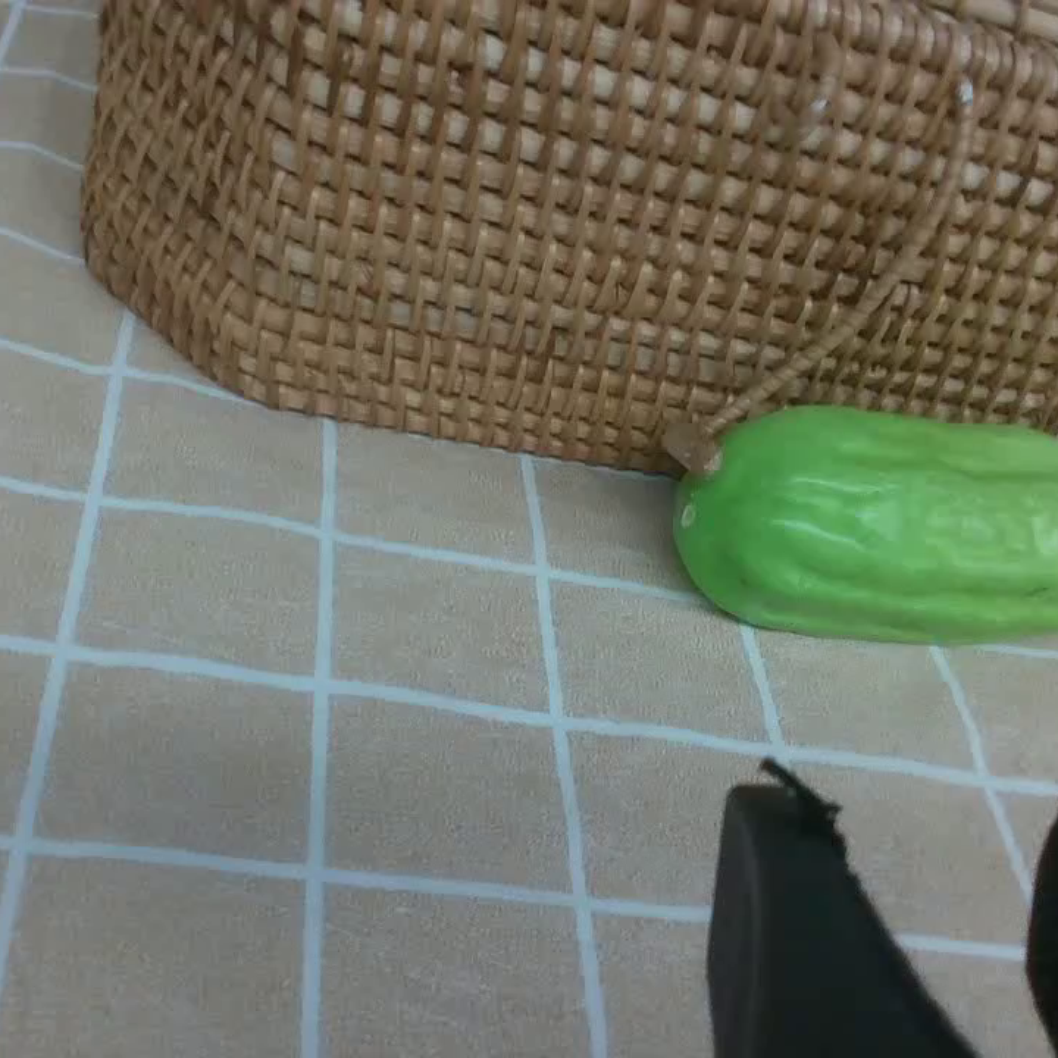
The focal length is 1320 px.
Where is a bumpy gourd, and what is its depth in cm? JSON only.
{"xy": [875, 526], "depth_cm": 26.5}
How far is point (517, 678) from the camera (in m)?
0.258
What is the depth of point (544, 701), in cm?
25.5
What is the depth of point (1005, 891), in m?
0.256
